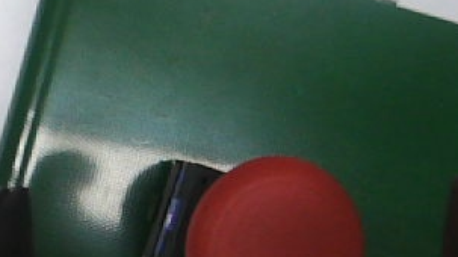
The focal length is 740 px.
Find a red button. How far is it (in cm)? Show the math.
Position in the image: (275, 241)
Endpoints: (186, 250), (363, 250)
Span in the image = 363 - 186 = 177 px
Physical span ≈ 4.0 cm
Distance = focal length · physical span / span in the image = 740 · 4.0 / 177 = 16.7 cm
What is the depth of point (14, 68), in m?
0.279
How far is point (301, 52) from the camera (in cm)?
23.3
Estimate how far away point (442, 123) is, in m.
0.241
